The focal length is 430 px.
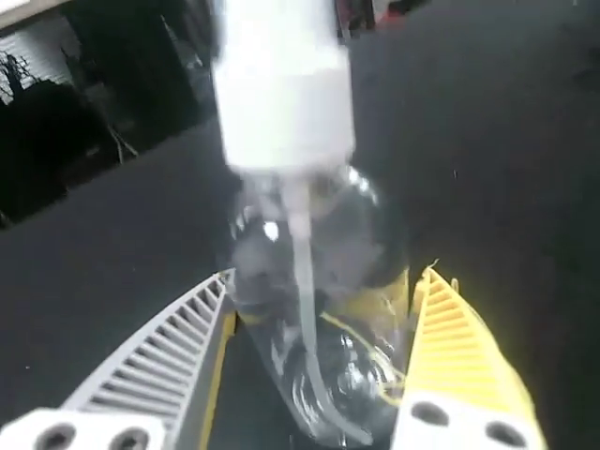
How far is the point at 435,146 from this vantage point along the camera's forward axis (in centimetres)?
25.0

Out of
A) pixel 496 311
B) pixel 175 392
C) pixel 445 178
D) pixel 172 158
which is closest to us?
pixel 175 392

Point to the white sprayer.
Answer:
(281, 85)

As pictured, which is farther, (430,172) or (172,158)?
(172,158)

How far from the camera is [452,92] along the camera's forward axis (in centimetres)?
28.6

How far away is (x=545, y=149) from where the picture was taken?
0.220 meters

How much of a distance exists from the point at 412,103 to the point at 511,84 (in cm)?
6.1

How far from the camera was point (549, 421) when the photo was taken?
0.435 ft

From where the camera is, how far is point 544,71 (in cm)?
27.1

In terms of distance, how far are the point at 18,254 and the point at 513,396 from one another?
0.311 meters

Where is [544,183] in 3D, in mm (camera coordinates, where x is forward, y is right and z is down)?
(204, 122, -18)

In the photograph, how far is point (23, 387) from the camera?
0.205 m

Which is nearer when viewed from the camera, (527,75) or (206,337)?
(206,337)

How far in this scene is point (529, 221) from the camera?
0.191 meters

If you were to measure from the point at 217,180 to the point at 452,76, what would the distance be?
7.06 inches

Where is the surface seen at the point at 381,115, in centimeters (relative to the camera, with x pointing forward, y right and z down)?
(29.0, 6.2, -7.1)

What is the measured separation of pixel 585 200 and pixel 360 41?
0.859ft

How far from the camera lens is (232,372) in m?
0.180
